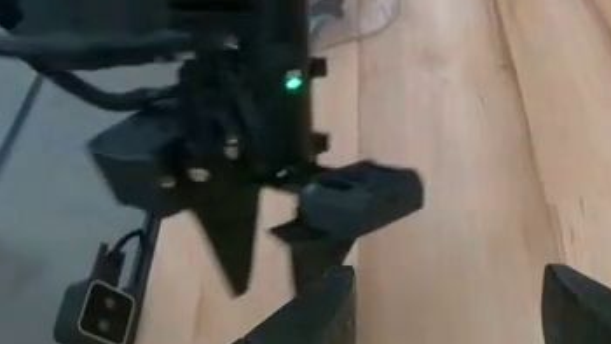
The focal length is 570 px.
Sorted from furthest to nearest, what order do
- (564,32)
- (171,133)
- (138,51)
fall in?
(564,32) → (171,133) → (138,51)

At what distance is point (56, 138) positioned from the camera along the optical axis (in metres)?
2.616

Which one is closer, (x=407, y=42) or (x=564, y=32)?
(x=564, y=32)

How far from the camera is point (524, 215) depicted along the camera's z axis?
0.364m

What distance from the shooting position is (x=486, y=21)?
48.9cm

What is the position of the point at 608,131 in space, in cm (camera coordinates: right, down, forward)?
(21.1, -2.9, 36.7)

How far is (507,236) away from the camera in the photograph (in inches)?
14.22

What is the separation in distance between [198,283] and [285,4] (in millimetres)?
272

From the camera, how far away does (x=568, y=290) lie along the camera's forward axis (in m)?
0.085

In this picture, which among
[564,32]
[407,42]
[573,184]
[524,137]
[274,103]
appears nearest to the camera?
[274,103]

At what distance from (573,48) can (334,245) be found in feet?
0.884

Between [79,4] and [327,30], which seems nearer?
[79,4]

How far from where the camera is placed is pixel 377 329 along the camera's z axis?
0.370 metres

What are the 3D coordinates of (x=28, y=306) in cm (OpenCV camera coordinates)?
(-90.2, 44.9, 203.2)

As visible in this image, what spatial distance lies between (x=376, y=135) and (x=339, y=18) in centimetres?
16.8

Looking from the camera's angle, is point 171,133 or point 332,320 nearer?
point 332,320

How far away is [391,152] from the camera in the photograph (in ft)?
1.491

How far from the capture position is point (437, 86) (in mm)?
472

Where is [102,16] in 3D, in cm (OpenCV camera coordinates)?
(-7.2, -5.6, 22.2)

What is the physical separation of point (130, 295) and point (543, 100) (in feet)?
1.196

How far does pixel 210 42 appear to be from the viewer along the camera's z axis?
25.7cm

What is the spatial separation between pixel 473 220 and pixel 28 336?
1908mm

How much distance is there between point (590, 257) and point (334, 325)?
30.1 centimetres
